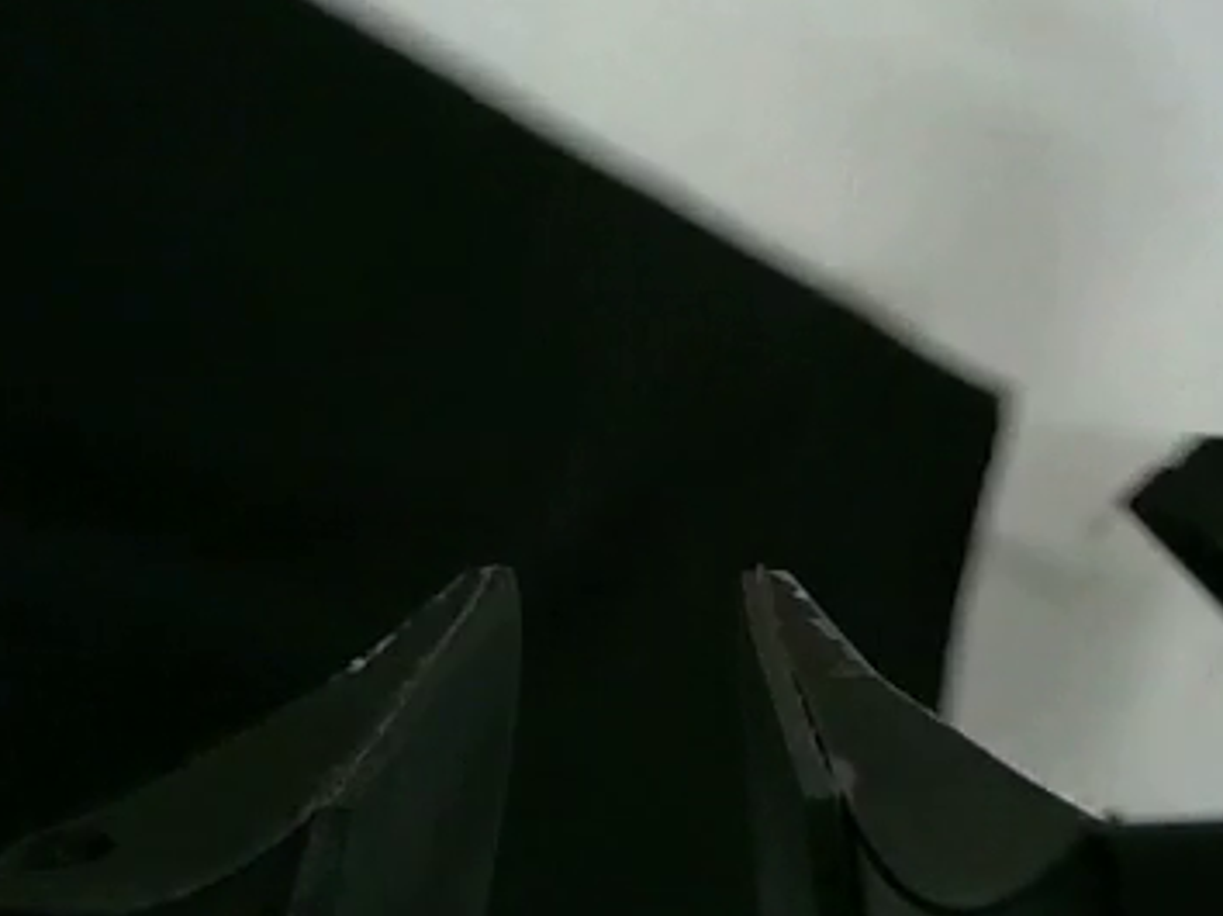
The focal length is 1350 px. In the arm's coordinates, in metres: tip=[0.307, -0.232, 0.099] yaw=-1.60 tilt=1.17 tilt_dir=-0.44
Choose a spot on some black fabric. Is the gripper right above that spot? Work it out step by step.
Black fabric: at (77, 330)
Spot straight below the gripper: (276, 610)
Gap right in the image ≈ -0.032 m
Gap up in the image ≈ 0.039 m
Image right, in the arm's axes = (cos(yaw), sin(yaw)) = (cos(-1.60), sin(-1.60)) = (-0.029, -1.000)
Image up, in the arm's axes = (-sin(yaw), cos(yaw)) = (1.000, -0.029)
Move = gap right * image right + gap up * image up = -0.032 * (-0.029, -1.000) + 0.039 * (1.000, -0.029) = (0.040, 0.031) m
Goal = tip + move = (0.307, -0.232) + (0.040, 0.031) = (0.347, -0.201) m
Distance to move = sqrt(0.040^2 + 0.031^2) = 0.051 m
Lined up (within 0.02 m)? 0.051 >= 0.02, so no
